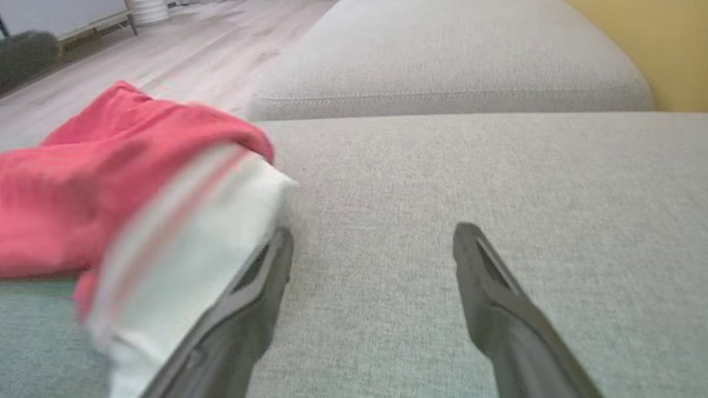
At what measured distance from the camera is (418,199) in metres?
0.239

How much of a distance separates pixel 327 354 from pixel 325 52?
1.773 ft

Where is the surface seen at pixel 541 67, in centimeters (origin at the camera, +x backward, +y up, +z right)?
(-49.8, 16.6, 23.5)

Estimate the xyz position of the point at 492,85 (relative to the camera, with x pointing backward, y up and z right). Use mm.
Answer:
(-497, 142, 172)

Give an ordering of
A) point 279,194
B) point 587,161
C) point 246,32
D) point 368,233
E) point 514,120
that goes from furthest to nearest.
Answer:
1. point 246,32
2. point 514,120
3. point 587,161
4. point 368,233
5. point 279,194

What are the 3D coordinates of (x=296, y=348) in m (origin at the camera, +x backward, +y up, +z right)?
(-0.166, -0.062, -0.024)

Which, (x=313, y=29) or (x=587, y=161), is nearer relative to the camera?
(x=587, y=161)

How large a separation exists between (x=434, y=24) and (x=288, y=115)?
0.920 feet

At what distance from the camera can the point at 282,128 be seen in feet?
1.204

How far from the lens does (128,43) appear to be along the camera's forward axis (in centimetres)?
258.3

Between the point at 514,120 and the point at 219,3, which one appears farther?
the point at 219,3

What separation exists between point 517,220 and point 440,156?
0.280ft

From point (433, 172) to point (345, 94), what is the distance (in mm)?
304

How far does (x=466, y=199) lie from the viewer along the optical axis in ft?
0.767

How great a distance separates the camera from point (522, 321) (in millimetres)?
72

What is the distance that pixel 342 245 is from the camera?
0.695ft

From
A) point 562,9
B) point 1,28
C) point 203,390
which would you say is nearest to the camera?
point 203,390

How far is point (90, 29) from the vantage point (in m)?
2.409

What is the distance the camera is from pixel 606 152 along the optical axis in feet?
0.890

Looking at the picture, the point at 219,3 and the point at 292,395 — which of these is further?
the point at 219,3

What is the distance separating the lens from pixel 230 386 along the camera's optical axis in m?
0.071

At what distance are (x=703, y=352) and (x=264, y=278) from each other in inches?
6.63

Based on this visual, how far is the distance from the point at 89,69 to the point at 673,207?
2.609 meters
